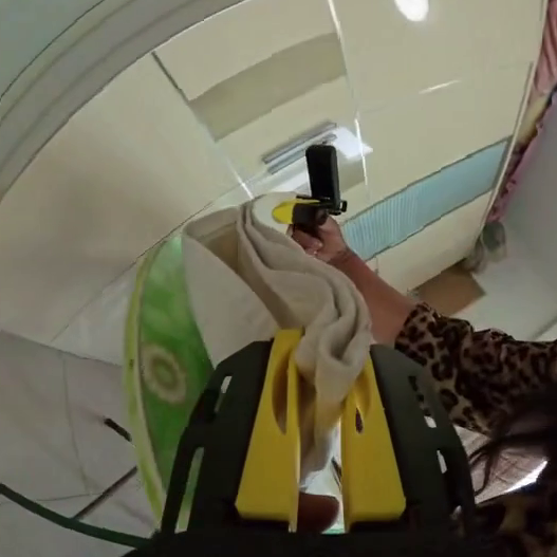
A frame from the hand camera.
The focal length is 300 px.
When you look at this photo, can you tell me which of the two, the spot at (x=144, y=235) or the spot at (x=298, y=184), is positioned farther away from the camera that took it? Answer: the spot at (x=298, y=184)
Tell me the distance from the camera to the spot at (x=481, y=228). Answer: about 2.25 m
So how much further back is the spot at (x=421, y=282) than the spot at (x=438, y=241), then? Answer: about 0.57 m
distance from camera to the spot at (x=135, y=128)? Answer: about 0.66 m
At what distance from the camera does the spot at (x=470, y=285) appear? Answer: about 2.67 m
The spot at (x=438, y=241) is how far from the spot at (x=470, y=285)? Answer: about 1.03 m
